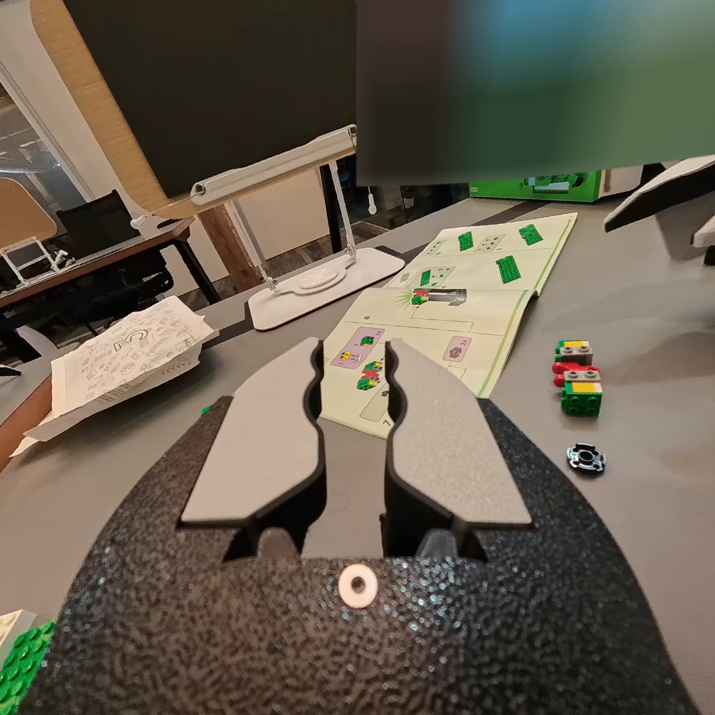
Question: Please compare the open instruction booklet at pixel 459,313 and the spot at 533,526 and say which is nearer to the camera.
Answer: The spot at 533,526 is nearer the lens.

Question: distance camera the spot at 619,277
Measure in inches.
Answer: 11.0 inches, roughly.

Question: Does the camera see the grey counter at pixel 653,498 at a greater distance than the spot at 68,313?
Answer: No.

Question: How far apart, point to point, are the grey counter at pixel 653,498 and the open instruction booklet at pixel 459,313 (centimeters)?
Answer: The distance is about 17.9 centimeters.

